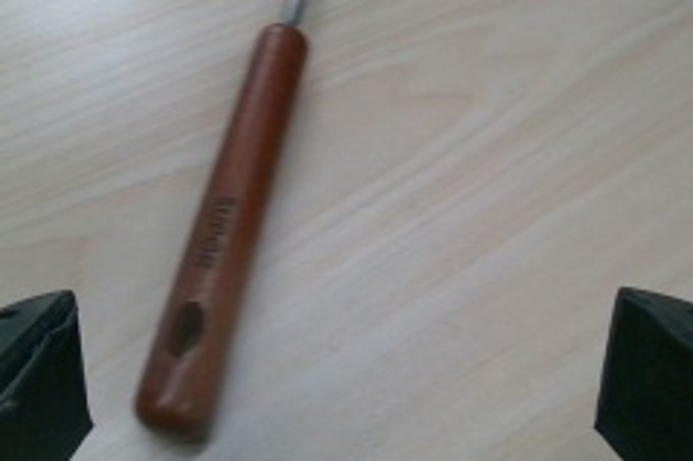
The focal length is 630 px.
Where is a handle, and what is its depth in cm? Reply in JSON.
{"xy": [181, 384], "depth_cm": 14.7}
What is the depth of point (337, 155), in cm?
19.6
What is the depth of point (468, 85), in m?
0.215
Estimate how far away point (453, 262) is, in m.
0.182
